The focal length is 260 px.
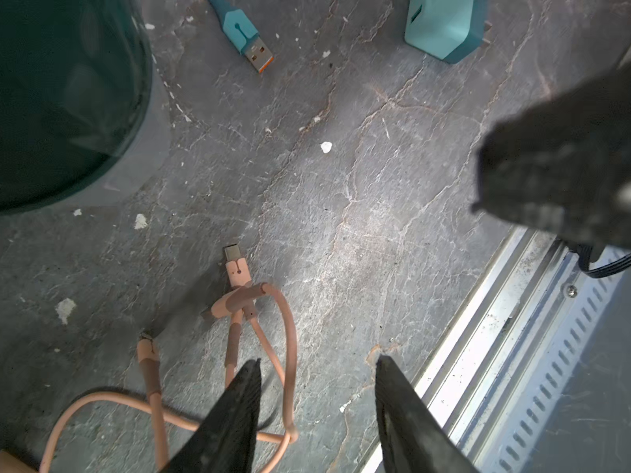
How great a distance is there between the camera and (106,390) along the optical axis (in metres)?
0.138

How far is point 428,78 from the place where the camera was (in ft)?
0.607

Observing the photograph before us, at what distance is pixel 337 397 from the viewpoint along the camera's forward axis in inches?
6.90

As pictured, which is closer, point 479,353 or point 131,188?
point 131,188

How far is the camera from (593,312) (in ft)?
0.793

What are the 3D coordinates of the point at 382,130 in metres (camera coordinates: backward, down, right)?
(-0.176, -0.067, 0.045)

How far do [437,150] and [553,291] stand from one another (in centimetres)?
15.9

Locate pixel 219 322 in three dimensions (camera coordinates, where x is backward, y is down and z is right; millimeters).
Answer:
(-152, 45, -54)

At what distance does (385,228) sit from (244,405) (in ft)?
0.443

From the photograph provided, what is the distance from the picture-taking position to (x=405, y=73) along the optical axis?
0.179 meters

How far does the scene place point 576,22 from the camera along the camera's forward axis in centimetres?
22.6

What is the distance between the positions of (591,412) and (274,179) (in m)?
0.341

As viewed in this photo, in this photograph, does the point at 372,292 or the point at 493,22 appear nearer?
the point at 372,292

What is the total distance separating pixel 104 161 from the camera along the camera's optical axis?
0.081 meters

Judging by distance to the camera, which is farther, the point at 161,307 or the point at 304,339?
the point at 304,339

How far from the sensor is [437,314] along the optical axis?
0.642ft

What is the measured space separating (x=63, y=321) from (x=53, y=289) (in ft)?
0.050
